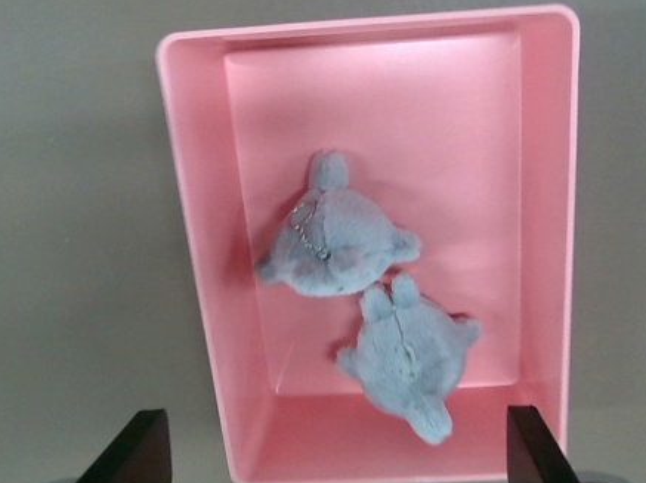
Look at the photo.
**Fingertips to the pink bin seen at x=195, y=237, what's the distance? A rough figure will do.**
Approx. 0.23 m

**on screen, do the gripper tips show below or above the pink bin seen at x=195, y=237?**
Below

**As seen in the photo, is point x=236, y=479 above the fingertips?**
No

